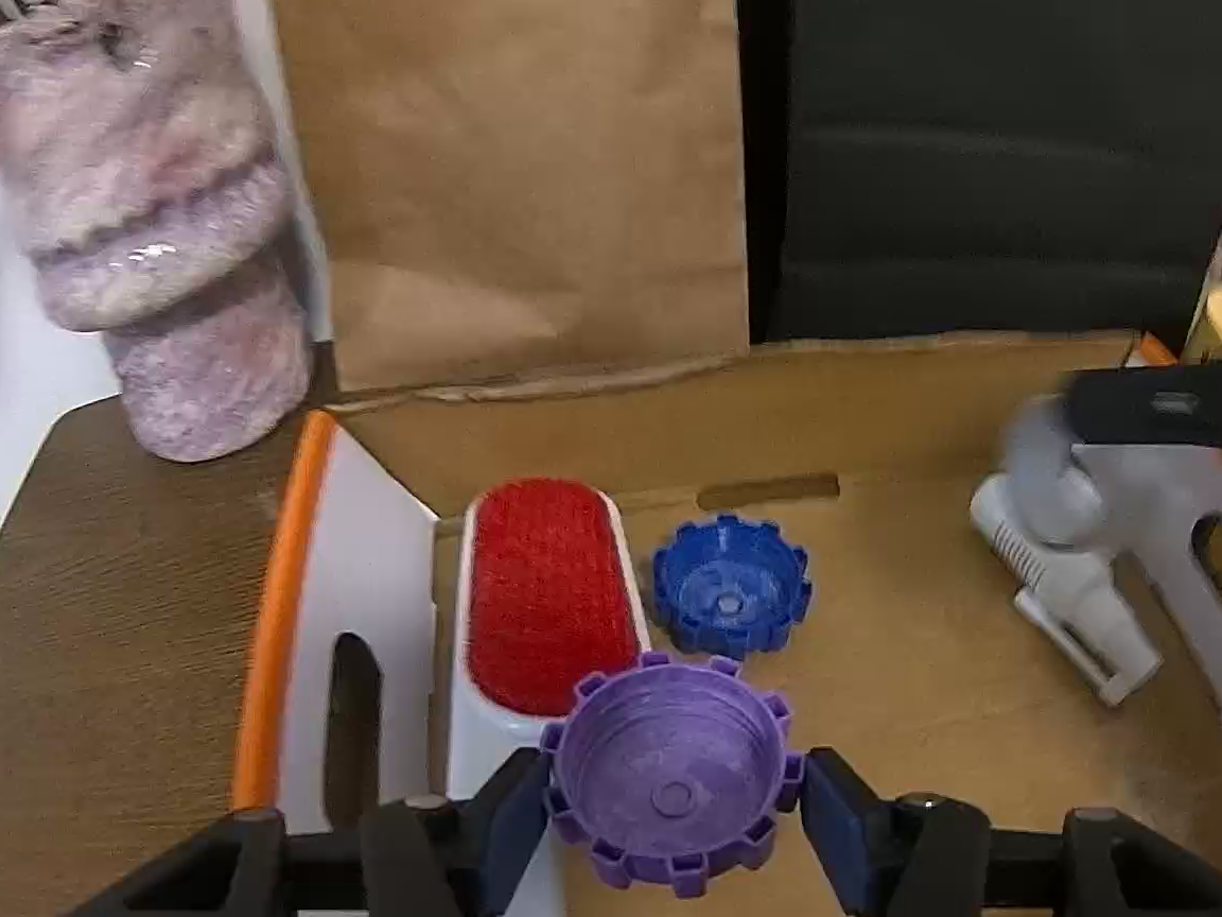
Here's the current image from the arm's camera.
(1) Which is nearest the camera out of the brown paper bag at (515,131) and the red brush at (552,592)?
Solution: The red brush.
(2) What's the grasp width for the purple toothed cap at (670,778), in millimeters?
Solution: Approximately 45 mm.
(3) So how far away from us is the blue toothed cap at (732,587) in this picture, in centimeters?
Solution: Maybe 26.8 cm.
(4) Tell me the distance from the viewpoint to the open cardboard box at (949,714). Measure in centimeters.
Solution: Roughly 25.7 cm.
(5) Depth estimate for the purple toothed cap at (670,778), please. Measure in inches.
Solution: 5.9 in from the camera.
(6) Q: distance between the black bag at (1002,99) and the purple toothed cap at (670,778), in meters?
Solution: I'd say 0.310 m.
